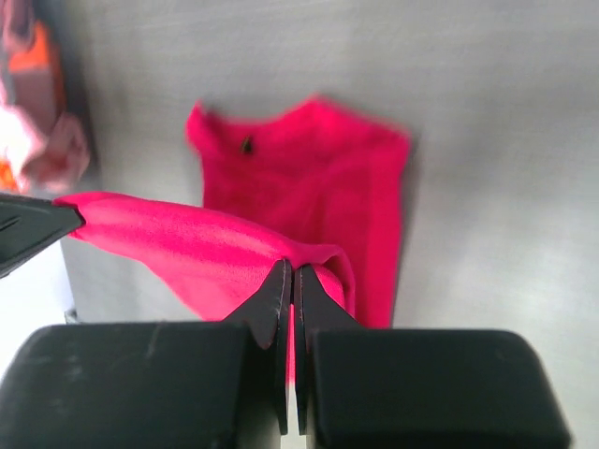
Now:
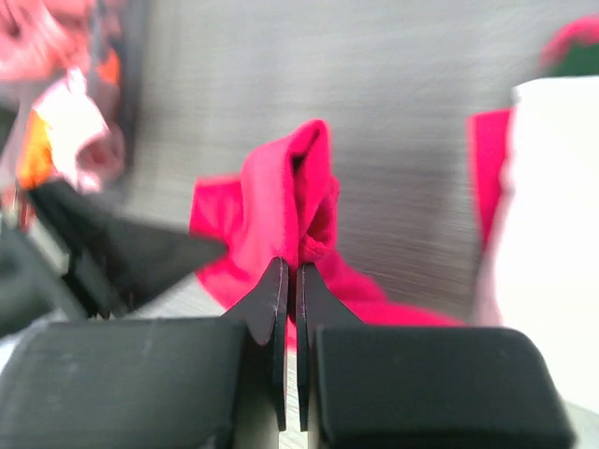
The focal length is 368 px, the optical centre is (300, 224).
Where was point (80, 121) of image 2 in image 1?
[11, 137]
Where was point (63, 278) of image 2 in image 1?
out of view
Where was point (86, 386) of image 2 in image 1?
on the gripper
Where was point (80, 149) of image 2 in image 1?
[23, 164]
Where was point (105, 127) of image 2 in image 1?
[40, 139]
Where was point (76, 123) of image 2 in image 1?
[9, 140]
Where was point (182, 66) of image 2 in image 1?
[113, 36]
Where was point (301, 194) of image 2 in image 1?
moved
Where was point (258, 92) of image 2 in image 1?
[202, 76]
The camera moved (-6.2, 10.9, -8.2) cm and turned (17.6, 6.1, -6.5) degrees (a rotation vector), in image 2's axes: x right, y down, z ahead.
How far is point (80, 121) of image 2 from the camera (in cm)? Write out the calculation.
Match in image 1: (11, 137)
Lens distortion: small
Corrected for the turn = (11, 137) rotated by (-17.6, -6.1, 6.5) degrees = (-38, 213)
Disparity in x = -38 − 80 = -118 px
Pixels from centre = -38 − 300 = -338 px
Depth = (focal length × move right − pixels from centre × move ahead) ÷ disparity = (368 × (-6.2) − (-338) × (-8.2)) ÷ (-118) = (-2281.6 − 2771.6) ÷ (-118) = -5053.2 ÷ (-118) = 42.8 cm
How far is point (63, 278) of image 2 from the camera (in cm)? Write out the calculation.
Match in image 1: out of view, so can't triangulate
Depth ≈ 20.3 cm
